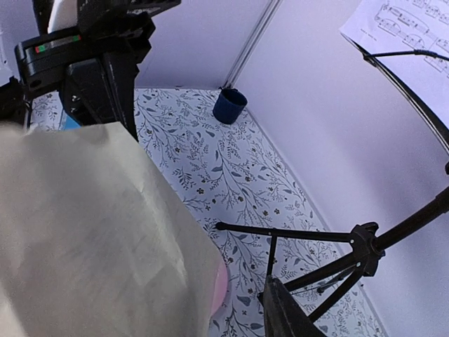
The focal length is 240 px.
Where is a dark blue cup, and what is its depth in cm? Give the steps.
Position in the image: (230, 105)
Opposite edges: (216, 100), (241, 112)
Size in pixels = √((241 − 216)² + (112 − 100)²) = 28 px
Actual size ≈ 8.4 cm
Distance = focal length × actual size ÷ size in pixels = 240 × 8.4 ÷ 28 = 72.0 cm
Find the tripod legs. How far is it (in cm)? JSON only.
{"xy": [326, 270], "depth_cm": 30.5}
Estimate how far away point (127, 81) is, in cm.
13.8
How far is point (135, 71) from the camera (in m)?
0.143
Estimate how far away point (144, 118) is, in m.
0.623
